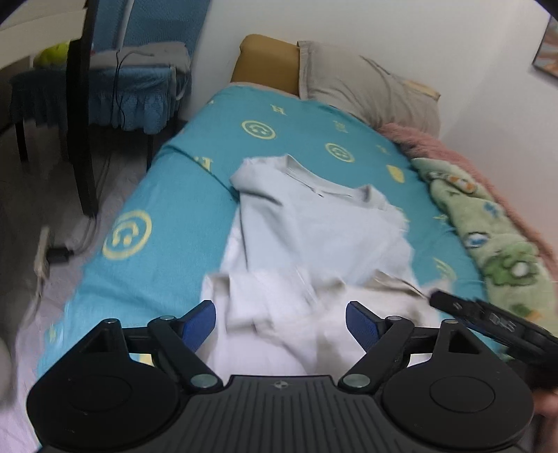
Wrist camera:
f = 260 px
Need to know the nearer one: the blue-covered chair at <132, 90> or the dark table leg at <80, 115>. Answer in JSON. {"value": "dark table leg"}
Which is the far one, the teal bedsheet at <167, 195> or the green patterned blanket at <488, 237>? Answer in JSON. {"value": "green patterned blanket"}
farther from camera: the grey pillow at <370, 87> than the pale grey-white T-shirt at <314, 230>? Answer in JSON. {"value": true}
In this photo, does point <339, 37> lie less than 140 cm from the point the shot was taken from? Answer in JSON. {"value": true}
